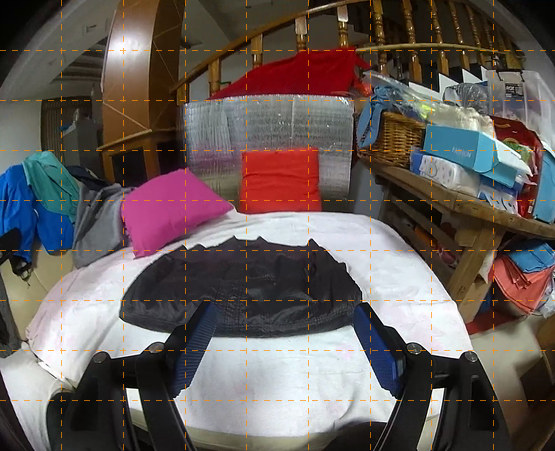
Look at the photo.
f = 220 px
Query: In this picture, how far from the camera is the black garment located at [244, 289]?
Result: About 427 mm
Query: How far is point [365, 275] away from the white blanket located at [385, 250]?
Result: About 189 mm
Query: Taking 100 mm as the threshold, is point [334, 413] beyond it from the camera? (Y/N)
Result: Y
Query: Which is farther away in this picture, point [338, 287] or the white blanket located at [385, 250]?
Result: The white blanket located at [385, 250]
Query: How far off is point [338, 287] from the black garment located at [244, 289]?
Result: About 194 mm
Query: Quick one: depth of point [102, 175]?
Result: About 1052 mm
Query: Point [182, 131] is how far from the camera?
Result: About 1170 mm
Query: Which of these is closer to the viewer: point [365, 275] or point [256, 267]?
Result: Point [256, 267]
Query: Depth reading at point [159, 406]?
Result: About 41 mm
